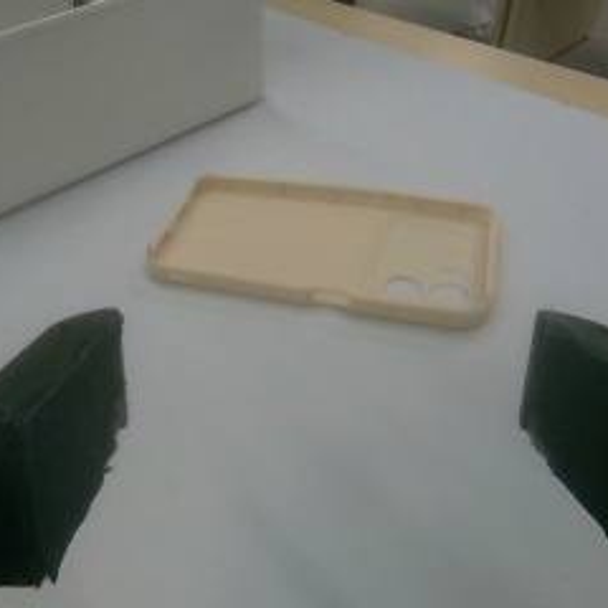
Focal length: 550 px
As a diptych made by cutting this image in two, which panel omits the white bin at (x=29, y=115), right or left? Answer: right
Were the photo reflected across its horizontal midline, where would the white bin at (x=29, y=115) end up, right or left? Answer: left
